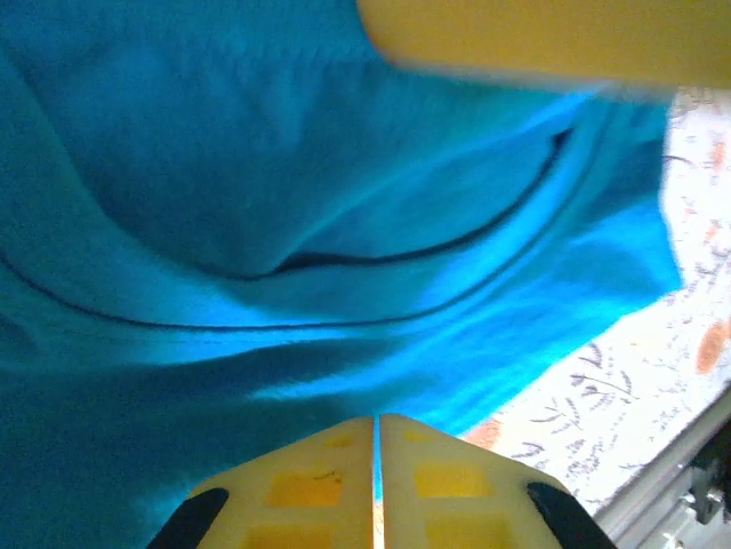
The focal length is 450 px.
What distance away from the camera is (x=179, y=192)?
0.088 m

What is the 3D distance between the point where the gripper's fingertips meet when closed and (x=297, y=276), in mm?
40

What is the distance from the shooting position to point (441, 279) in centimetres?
12.7

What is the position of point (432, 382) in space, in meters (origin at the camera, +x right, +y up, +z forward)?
(0.020, -0.034, 0.142)

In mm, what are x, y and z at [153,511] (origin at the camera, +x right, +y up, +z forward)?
(-50, -55, 103)

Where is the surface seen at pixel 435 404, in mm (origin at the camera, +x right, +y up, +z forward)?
(22, -42, 144)

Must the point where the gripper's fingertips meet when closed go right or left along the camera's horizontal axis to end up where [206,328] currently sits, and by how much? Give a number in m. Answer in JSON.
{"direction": "left", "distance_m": 0.037}

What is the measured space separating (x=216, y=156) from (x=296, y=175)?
0.017m

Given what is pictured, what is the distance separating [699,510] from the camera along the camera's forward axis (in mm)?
359

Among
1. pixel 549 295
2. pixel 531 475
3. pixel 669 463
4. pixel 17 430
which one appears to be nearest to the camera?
pixel 531 475

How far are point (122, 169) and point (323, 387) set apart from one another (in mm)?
70

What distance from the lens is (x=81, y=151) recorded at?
78mm

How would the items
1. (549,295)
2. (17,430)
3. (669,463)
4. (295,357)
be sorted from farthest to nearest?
(669,463) > (549,295) > (295,357) > (17,430)

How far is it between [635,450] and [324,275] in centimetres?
27.0

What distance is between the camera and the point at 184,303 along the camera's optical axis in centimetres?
9.2

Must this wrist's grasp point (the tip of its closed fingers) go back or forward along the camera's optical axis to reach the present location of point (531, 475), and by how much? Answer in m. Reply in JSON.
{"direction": "back", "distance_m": 0.028}

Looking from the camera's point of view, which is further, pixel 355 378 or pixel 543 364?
pixel 543 364

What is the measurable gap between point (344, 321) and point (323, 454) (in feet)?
0.143

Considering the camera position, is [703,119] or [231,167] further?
[703,119]

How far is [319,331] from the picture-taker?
0.113 metres

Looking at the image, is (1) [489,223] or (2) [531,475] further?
(1) [489,223]

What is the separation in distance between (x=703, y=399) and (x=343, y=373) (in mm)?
328

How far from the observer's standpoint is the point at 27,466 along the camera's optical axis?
8.9 centimetres

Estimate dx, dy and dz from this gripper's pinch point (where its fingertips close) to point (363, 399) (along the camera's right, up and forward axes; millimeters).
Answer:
(-3, -1, 34)

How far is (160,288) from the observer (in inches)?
3.48

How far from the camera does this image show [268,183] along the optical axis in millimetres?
94

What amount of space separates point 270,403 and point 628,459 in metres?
0.263
